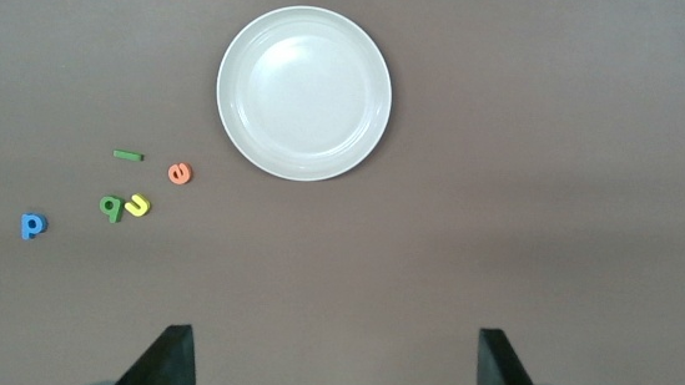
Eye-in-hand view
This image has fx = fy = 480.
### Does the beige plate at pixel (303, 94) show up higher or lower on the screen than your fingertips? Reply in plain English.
In the image, the beige plate at pixel (303, 94) appears higher than the fingertips.

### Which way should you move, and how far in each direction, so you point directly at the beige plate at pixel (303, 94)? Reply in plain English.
To line the gripper up with the beige plate, it should move 6.6 cm left and 9.4 cm up.

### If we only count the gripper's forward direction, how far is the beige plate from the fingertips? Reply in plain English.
The forward distance from the fingertips along the gripper's pointing direction to the beige plate is 42.1 cm.

